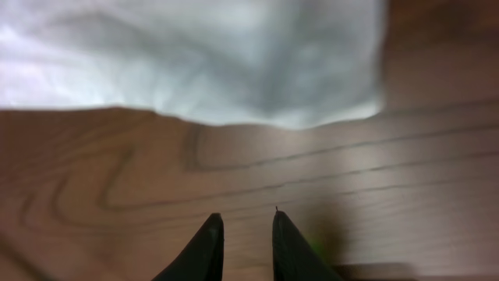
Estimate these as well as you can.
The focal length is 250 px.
L/R of the white fabric at pixel (x=210, y=62) w.r.t. gripper = Left.
tool tip to the white fabric at pixel (x=210, y=62) along axis = 8.0 centimeters.
